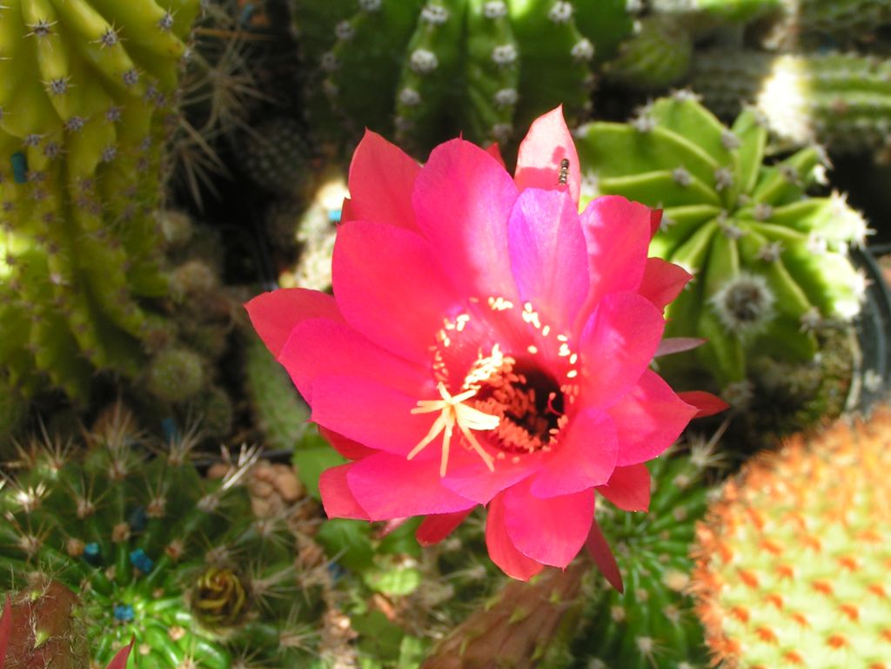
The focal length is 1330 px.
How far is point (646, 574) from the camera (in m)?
0.32
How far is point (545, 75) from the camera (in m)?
0.37
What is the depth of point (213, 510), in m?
0.30
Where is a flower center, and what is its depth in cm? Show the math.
Position in the image: (499, 382)
Opposite edges: (442, 476), (532, 309)
Apparent size = √((532 - 442)² + (476 - 309)²) = 190 px
Physical size ≈ 3.9 cm
Distance from the camera = focal length · physical size / apparent size = 1330 · 3.9 / 190 = 27.3 cm
